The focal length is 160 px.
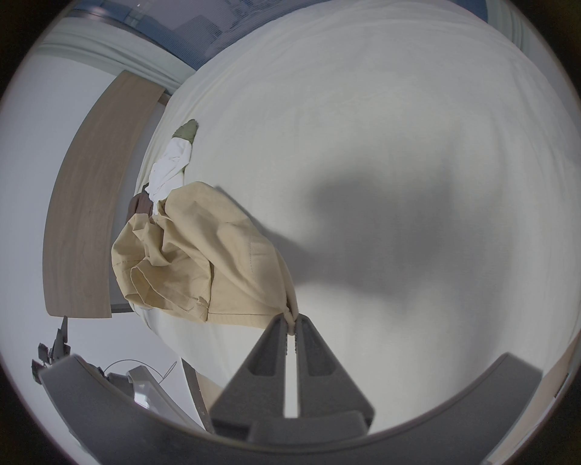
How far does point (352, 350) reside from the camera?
128mm

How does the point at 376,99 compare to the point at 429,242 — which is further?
the point at 376,99

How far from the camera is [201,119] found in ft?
1.119

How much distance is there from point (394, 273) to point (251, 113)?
32.5 cm

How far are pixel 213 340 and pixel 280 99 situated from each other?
42.0cm

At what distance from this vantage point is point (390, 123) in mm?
133

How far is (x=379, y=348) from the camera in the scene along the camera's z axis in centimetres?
11.7

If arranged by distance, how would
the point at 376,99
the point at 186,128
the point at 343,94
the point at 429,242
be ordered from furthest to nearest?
the point at 186,128 > the point at 343,94 > the point at 376,99 > the point at 429,242

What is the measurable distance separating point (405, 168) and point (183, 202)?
0.280 meters

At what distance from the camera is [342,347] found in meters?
0.134

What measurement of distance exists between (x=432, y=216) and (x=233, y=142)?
307 mm

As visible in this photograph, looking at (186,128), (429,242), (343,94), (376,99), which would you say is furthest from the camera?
(186,128)

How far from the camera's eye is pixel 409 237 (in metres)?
0.119

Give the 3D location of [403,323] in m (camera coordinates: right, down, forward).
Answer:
(0.102, 0.082, 0.112)

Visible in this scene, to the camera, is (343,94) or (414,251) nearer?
(414,251)

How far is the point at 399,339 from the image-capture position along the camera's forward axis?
111 mm

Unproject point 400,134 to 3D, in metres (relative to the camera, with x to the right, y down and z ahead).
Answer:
(0.115, -0.104, 0.127)

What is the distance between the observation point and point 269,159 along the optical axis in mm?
204

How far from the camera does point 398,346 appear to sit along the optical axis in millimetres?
109

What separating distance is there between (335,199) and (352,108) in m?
0.123

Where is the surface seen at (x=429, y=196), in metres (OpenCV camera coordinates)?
(0.126, -0.034, 0.112)

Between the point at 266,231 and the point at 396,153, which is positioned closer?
the point at 396,153

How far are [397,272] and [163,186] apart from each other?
46.8 centimetres
